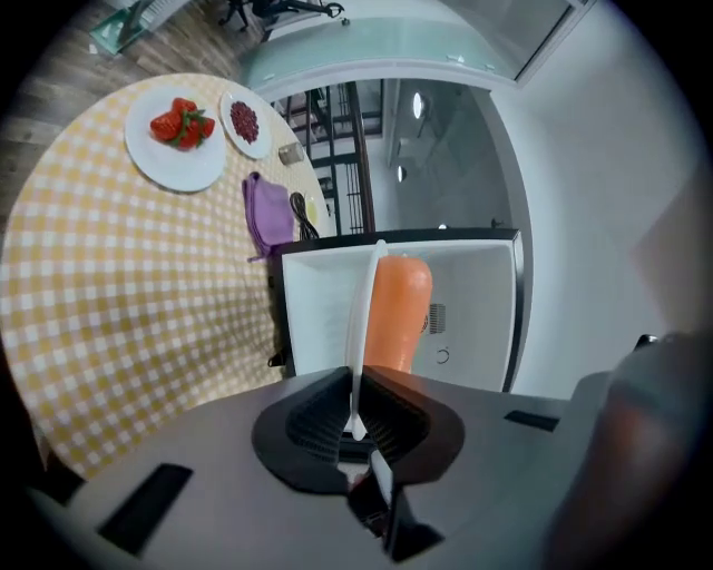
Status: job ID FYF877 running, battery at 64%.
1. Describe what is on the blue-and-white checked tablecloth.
The checked tablecloth is yellow and white, not blue and white, and it holds plates of red food and a folded cloth.
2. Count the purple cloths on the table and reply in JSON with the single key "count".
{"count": 1}
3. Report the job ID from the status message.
The job ID is FYF877.
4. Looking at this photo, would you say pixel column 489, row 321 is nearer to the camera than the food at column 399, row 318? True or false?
false
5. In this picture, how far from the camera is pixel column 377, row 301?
Looking through the camera, pixel column 377, row 301 is about 4.2 in away.
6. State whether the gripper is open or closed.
The gripper is closed on a thin white object.
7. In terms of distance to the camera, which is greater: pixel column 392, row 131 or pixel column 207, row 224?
Between pixel column 207, row 224 and pixel column 392, row 131, the one that lies farther from the camera is pixel column 392, row 131.
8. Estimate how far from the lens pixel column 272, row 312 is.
Pixel column 272, row 312 sits 11.6 in from the camera.
